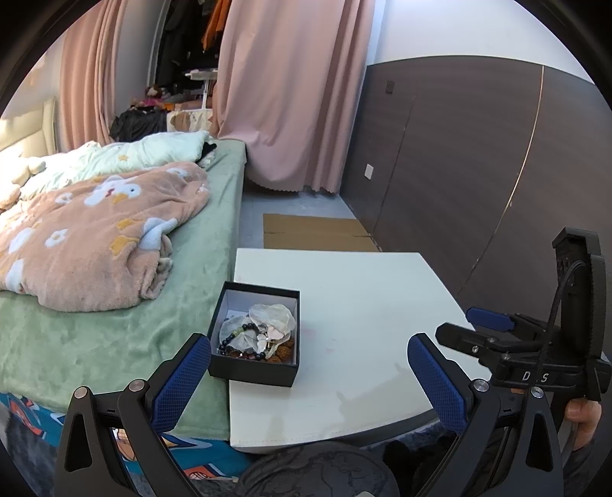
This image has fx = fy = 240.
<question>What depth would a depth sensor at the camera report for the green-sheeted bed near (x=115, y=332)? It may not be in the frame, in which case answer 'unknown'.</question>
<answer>I'd say 25.6 centimetres.</answer>
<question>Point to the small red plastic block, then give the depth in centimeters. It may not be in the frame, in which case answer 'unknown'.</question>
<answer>unknown</answer>
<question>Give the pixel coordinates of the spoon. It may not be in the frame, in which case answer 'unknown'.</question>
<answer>unknown</answer>
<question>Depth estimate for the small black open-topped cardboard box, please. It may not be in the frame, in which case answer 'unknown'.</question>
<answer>It's roughly 27.7 centimetres from the lens.</answer>
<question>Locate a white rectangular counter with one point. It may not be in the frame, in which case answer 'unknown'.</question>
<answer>(x=363, y=306)</answer>
